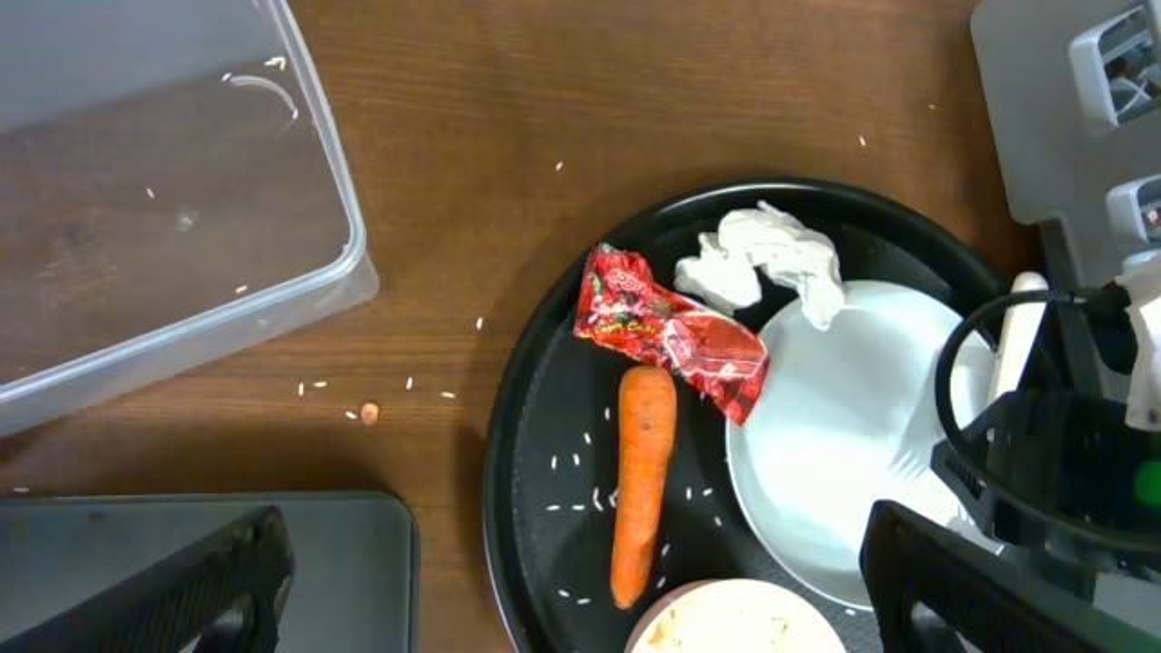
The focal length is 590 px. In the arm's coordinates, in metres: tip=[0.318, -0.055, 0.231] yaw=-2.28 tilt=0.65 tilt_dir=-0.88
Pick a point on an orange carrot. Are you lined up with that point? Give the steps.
Orange carrot: at (643, 476)
Where the gripper would land if lowered straight down: (525, 467)
Gap right in the image ≈ 0.061 m
Gap up in the image ≈ -0.004 m
Image right, in the arm's axes = (cos(yaw), sin(yaw)) = (cos(-2.28), sin(-2.28)) = (-0.651, -0.759)
Image up, in the arm's axes = (-sin(yaw), cos(yaw)) = (0.759, -0.651)
Move = gap right × image right + gap up × image up = 0.061 × (-0.651, -0.759) + (-0.004) × (0.759, -0.651) = (-0.043, -0.044) m
Target = tip + move = (0.318, -0.055) + (-0.043, -0.044) = (0.275, -0.099) m
Length of the move = √((-0.043)² + (-0.044)²) = 0.062 m
Lined up (within 0.02 m)? 0.062 ≥ 0.02, so no
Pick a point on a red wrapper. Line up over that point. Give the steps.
Red wrapper: at (663, 327)
Where the gripper would land if lowered straight down: (525, 467)
Gap right in the image ≈ 0.074 m
Gap up in the image ≈ 0.077 m
Image right, in the arm's axes = (cos(yaw), sin(yaw)) = (cos(-2.28), sin(-2.28)) = (-0.651, -0.759)
Image up, in the arm's axes = (-sin(yaw), cos(yaw)) = (0.759, -0.651)
Move = gap right × image right + gap up × image up = 0.074 × (-0.651, -0.759) + 0.077 × (0.759, -0.651) = (0.010, -0.106) m
Target = tip + move = (0.318, -0.055) + (0.010, -0.106) = (0.328, -0.161) m
Length of the move = √(0.010² + (-0.106)²) = 0.106 m
Lined up before moving (within 0.02 m)? 0.106 ≥ 0.02, so no
